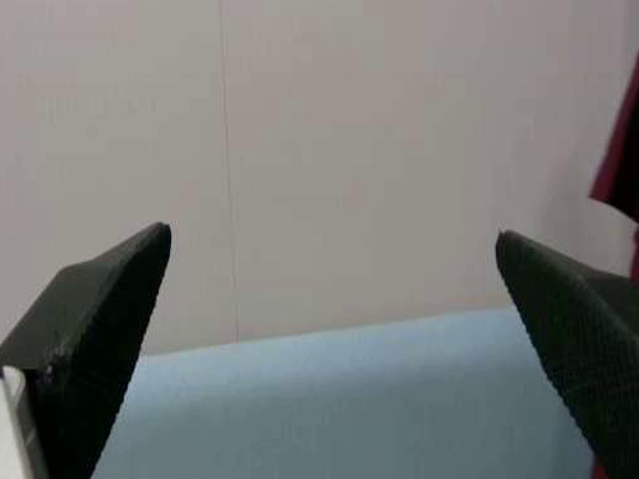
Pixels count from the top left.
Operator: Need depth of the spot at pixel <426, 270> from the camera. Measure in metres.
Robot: The spot at pixel <426, 270> sits about 0.733 m away.
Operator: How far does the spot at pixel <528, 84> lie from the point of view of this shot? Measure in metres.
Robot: The depth is 0.754 m.
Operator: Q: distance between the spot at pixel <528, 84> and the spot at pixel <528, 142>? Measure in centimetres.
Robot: Around 7.6 cm.
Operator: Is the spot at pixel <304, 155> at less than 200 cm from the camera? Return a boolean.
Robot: True
